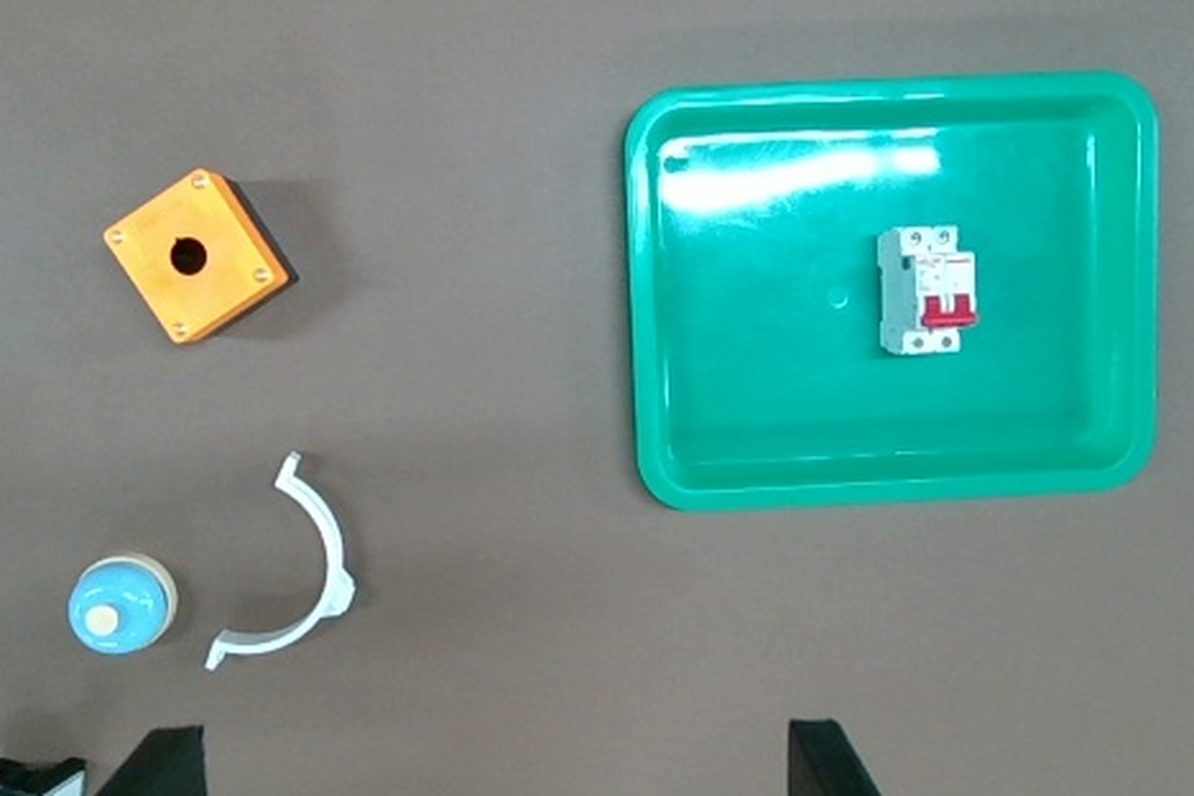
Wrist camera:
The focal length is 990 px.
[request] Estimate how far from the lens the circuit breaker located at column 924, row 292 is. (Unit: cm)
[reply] 57.6cm or so.
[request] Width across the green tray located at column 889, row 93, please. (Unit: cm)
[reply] It's about 33.5cm across.
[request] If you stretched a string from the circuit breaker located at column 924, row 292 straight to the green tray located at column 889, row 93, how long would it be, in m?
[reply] The distance is about 0.131m.
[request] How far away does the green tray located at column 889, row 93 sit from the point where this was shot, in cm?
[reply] Looks like 60.9cm.
